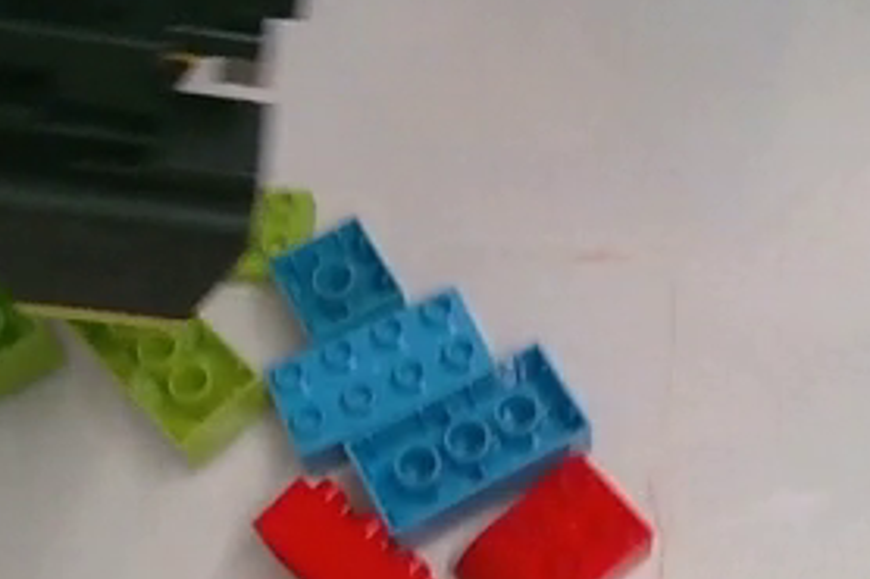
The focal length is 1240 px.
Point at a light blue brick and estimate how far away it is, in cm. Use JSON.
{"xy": [336, 283], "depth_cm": 38.0}
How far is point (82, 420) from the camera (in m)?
0.387
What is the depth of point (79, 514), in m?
0.372
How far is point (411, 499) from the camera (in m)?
0.347
